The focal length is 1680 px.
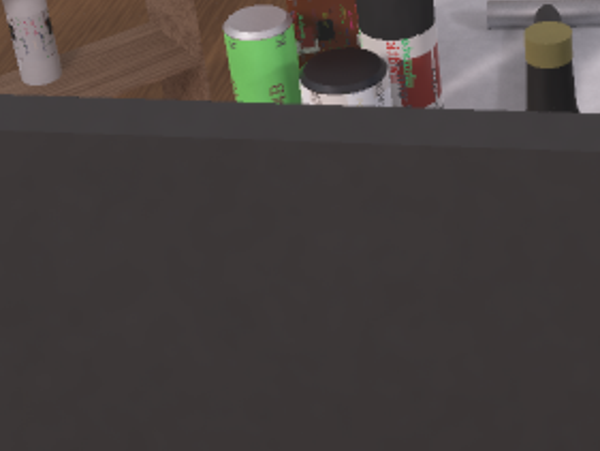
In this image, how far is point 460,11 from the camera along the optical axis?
5.113 feet

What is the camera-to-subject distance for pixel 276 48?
128.9cm

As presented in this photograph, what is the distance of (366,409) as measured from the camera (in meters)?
0.527

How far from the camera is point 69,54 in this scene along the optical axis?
265.7 centimetres

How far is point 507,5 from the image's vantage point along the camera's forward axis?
4.933 feet

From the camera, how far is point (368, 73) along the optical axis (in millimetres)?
1234
